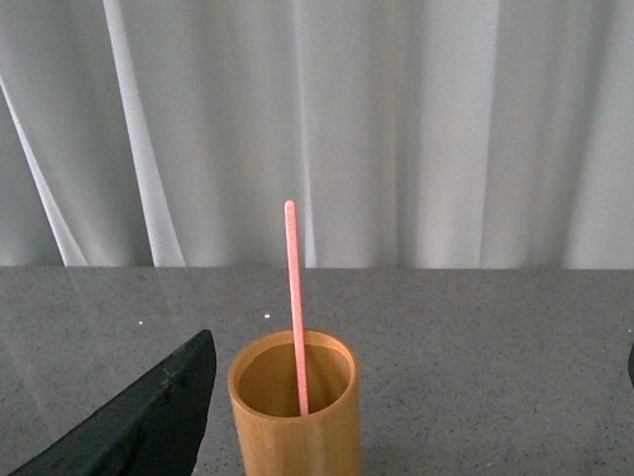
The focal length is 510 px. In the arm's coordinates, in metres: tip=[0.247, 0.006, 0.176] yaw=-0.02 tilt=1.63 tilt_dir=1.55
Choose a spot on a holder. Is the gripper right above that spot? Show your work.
Holder: pixel (296, 441)
Spot straight below the gripper: below the image
Gap right in the image ≈ -0.057 m
Gap up in the image ≈ 0.125 m
Image right, in the arm's axes = (cos(yaw), sin(yaw)) = (cos(-0.02), sin(-0.02)) = (1.000, -0.020)
Image up, in the arm's axes = (-sin(yaw), cos(yaw)) = (0.020, 1.000)
Move = gap right * image right + gap up * image up = -0.057 * (1.000, -0.020) + 0.125 * (0.020, 1.000) = (-0.054, 0.126) m
New position = tip + move = (0.247, 0.006) + (-0.054, 0.126) = (0.193, 0.132) m
Length of the move = sqrt((-0.054)^2 + 0.126^2) = 0.137 m
Lined up (within 0.02 m)? 0.137 >= 0.02, so no
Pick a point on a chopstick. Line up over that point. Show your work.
Chopstick: pixel (296, 303)
Spot straight below the gripper: below the image
Gap right in the image ≈ -0.063 m
Gap up in the image ≈ 0.205 m
Image right, in the arm's axes = (cos(yaw), sin(yaw)) = (cos(-0.02), sin(-0.02)) = (1.000, -0.020)
Image up, in the arm's axes = (-sin(yaw), cos(yaw)) = (0.020, 1.000)
Move = gap right * image right + gap up * image up = -0.063 * (1.000, -0.020) + 0.205 * (0.020, 1.000) = (-0.059, 0.206) m
New position = tip + move = (0.247, 0.006) + (-0.059, 0.206) = (0.188, 0.212) m
Length of the move = sqrt((-0.059)^2 + 0.206^2) = 0.214 m
Already lined up (within 0.02 m)? 0.214 >= 0.02, so no
